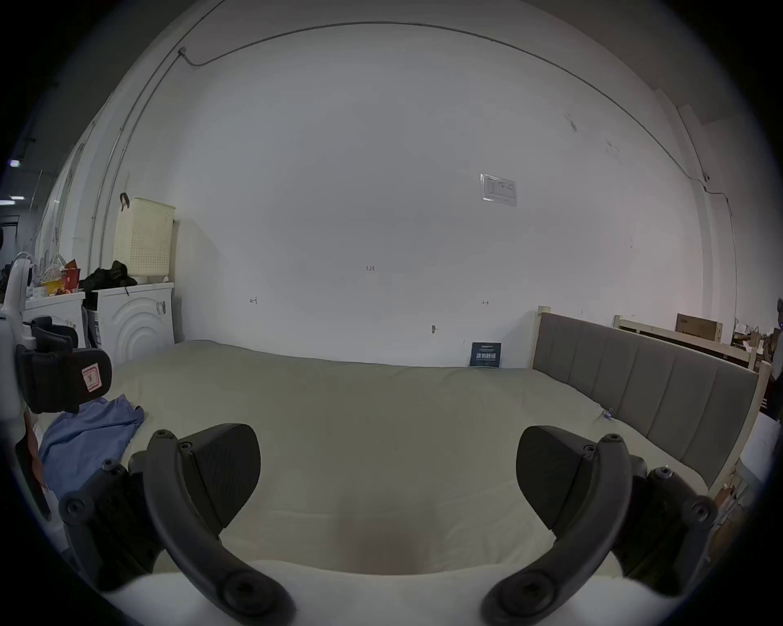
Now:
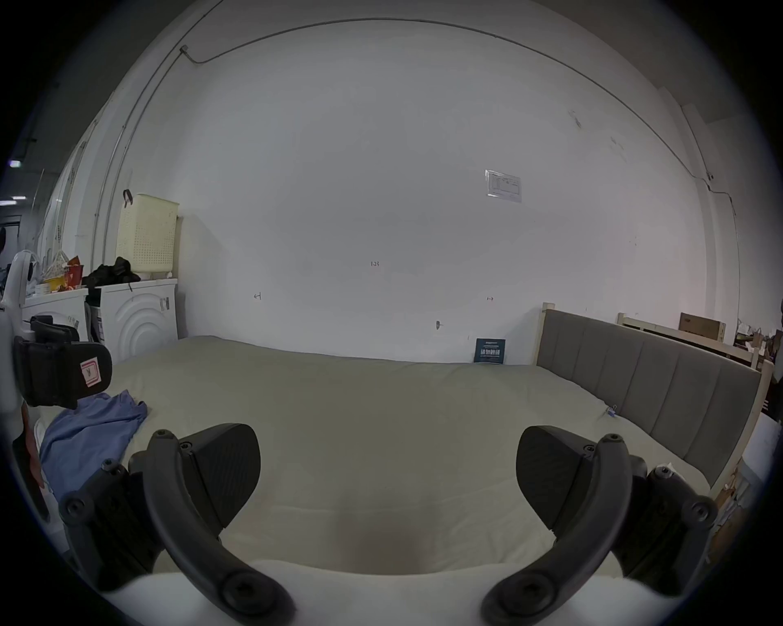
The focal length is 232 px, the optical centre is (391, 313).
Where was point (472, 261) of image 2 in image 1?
[467, 265]
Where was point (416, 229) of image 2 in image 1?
[412, 234]
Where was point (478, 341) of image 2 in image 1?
[474, 345]
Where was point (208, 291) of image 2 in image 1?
[204, 295]
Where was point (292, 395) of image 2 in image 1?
[288, 400]
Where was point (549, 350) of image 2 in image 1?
[545, 353]
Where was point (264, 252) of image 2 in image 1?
[260, 257]
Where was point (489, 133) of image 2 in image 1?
[484, 137]
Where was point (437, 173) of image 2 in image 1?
[432, 177]
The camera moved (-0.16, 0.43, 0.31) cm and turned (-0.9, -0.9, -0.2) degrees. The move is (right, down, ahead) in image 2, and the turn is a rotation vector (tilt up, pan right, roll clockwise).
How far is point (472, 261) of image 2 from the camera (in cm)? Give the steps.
Match in image 1: (467, 265)
Lens distortion: small
Without the rotation = (467, 265) rotated by (0.9, 0.9, 0.2) degrees = (471, 261)
Parallax in x = 471 - 472 = -1 px, too small to triangulate
Estimated depth: about 111.7 cm
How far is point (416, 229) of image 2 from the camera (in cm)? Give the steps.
Match in image 1: (412, 234)
Lens distortion: small
Without the rotation = (412, 234) rotated by (0.9, 0.9, 0.2) degrees = (416, 230)
Parallax in y = 230 - 229 = 1 px, too small to triangulate
Estimated depth: about 109.2 cm
